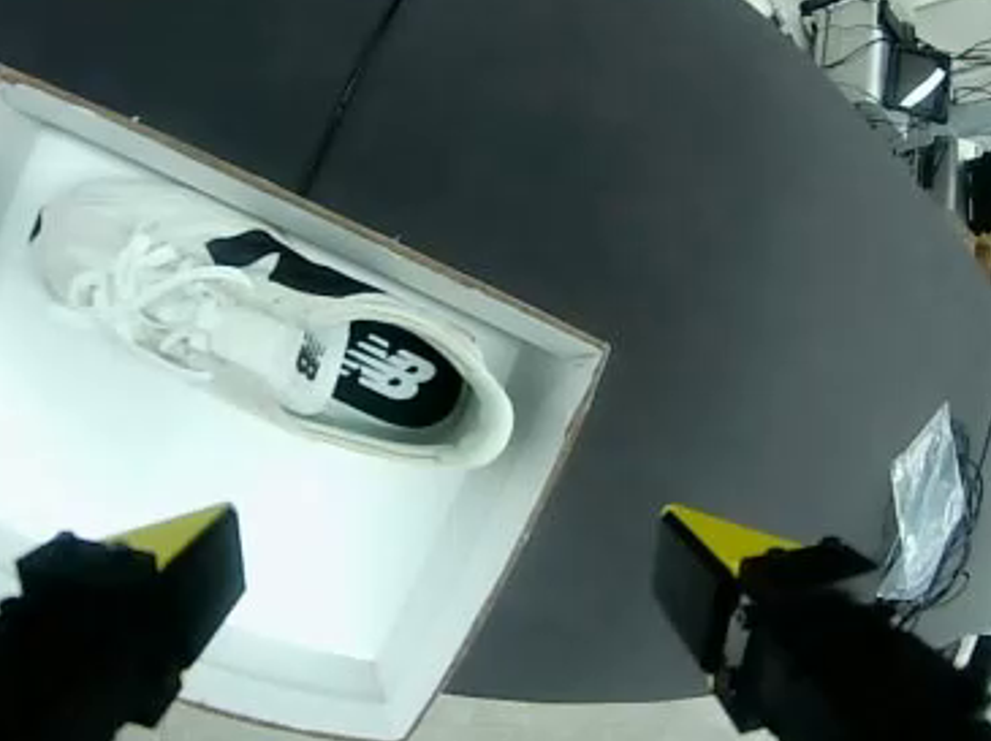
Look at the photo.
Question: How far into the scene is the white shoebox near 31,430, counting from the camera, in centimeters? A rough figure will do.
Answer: around 31cm

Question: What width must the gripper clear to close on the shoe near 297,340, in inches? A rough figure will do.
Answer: around 3in

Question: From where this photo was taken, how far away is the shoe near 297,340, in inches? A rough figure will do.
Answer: around 11in

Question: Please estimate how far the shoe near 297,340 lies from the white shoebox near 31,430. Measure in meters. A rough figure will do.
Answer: around 0.22m

